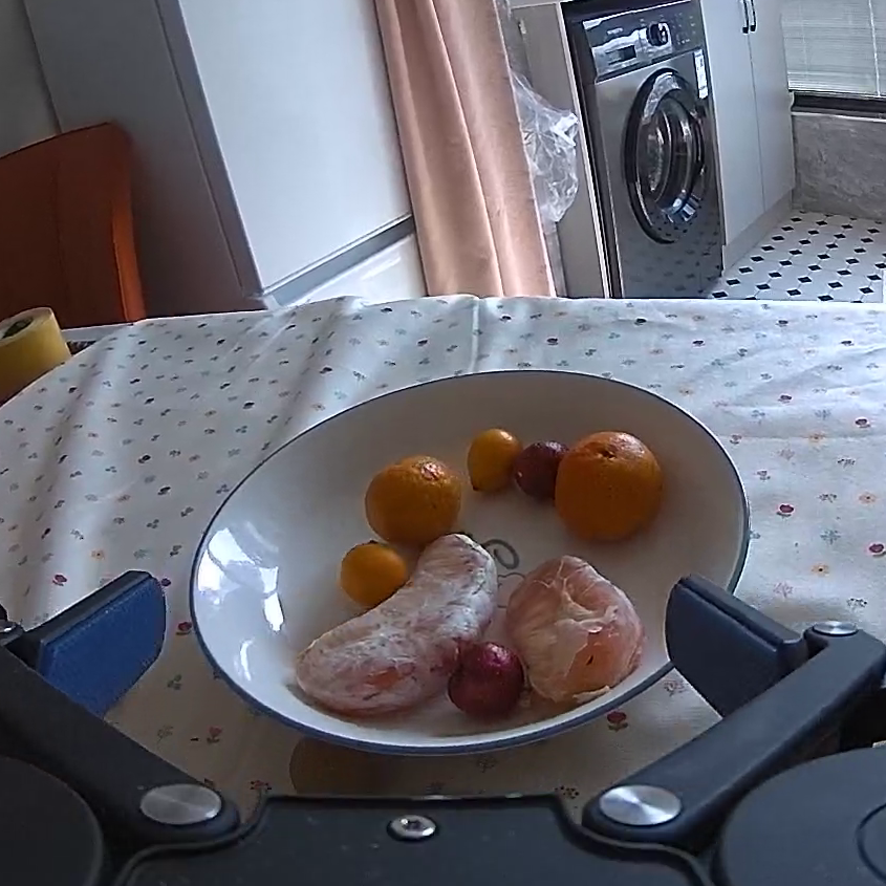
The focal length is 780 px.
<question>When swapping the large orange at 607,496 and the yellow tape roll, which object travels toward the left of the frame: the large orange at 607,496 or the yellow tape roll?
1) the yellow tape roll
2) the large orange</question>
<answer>2</answer>
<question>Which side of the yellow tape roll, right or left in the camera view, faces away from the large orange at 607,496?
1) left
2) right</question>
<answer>1</answer>
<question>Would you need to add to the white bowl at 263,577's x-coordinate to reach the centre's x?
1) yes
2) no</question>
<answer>1</answer>
